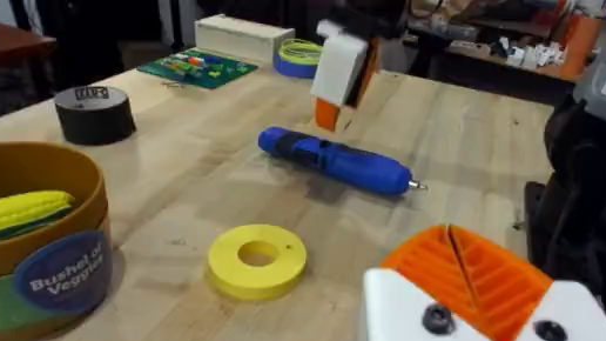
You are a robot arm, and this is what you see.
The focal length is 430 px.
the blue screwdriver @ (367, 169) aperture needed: 42 mm
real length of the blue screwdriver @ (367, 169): 225 mm
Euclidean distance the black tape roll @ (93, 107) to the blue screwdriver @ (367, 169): 351 mm
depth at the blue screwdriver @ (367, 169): 507 mm
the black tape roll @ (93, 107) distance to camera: 534 mm
